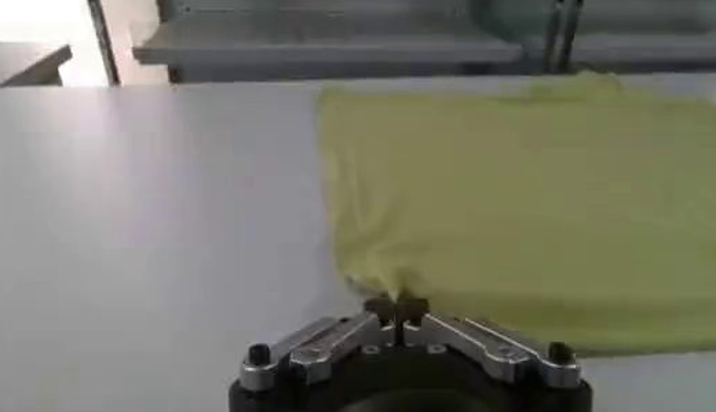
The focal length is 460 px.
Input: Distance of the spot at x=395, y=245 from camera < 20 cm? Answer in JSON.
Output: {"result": false}
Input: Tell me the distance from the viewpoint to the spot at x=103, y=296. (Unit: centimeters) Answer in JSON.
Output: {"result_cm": 26.2}
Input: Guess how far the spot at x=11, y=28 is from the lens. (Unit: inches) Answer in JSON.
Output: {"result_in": 57.6}
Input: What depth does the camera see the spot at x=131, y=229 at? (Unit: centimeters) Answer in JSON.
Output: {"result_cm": 31.5}
